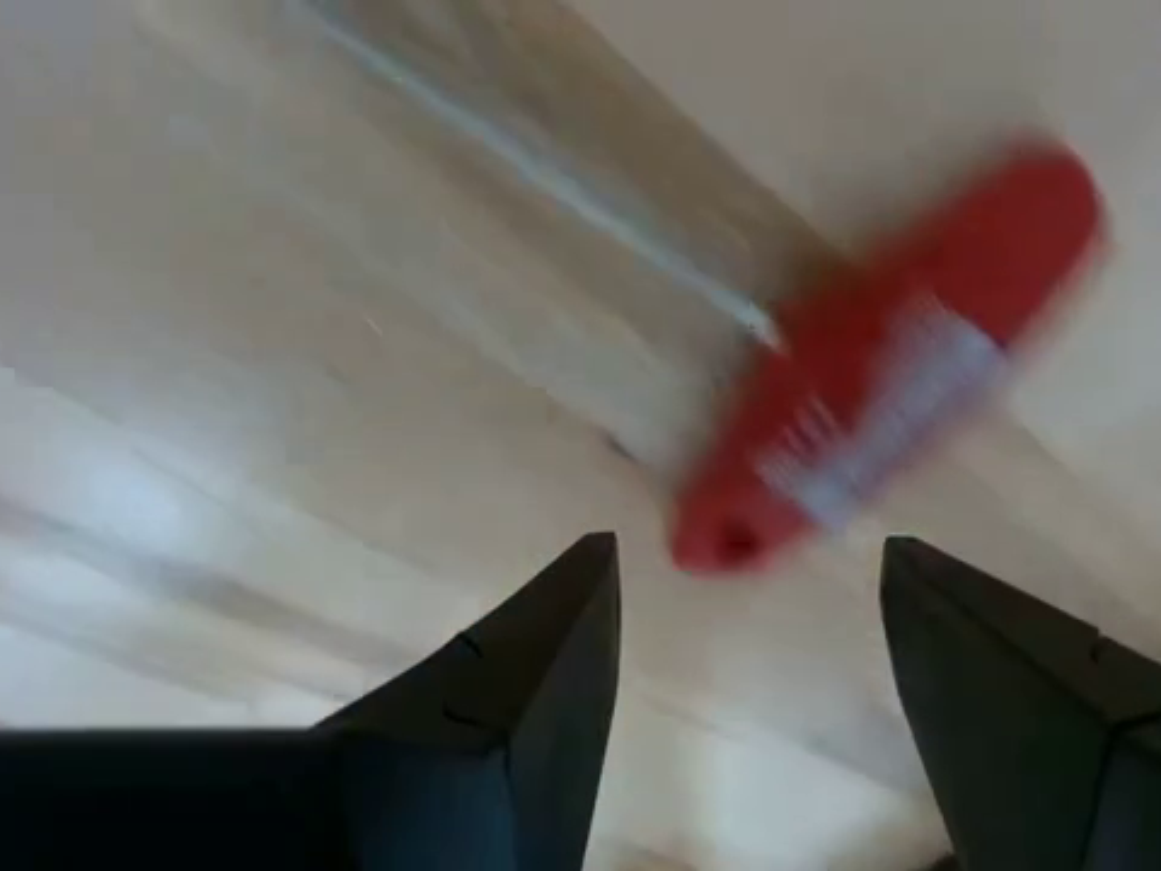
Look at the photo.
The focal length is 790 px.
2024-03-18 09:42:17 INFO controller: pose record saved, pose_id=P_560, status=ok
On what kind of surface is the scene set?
The scene is set on a light brown surface that resembles wood.
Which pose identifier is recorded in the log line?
The recorded pose identifier is P_560.
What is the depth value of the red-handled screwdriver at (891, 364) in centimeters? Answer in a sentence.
The camera is 10.7cm from the red-handled screwdriver at (891, 364).
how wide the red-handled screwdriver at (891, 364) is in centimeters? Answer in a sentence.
It's about 3.0cm across.
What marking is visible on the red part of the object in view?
There is a pale, whitish patch with blurred lines along one side of the red part.
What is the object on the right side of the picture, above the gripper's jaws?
A red-handled screwdriver
